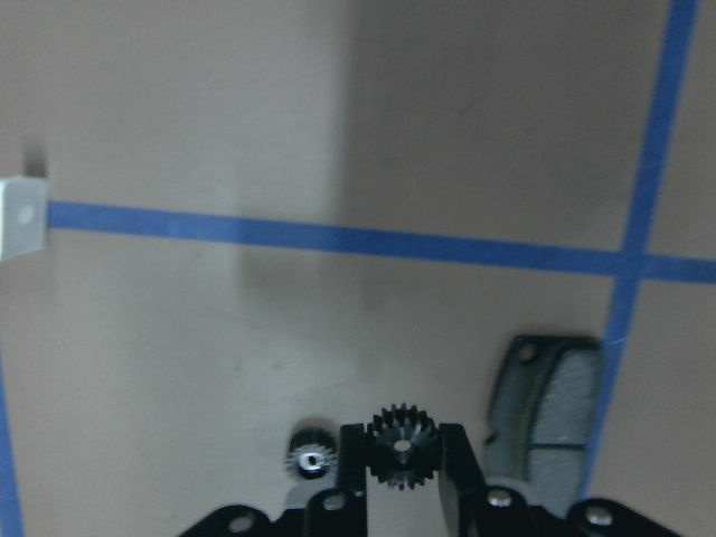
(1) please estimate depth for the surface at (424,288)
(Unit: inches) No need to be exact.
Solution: approx. 8 inches
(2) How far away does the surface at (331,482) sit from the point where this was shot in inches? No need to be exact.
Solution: approx. 8 inches
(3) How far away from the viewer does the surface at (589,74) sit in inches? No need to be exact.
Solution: approx. 7 inches
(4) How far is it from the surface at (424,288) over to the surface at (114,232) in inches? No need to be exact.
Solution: approx. 5 inches
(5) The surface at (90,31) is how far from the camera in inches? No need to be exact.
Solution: approx. 7 inches
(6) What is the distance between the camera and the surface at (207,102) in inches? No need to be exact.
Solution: approx. 7 inches
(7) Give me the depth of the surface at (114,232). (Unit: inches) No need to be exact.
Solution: approx. 7 inches
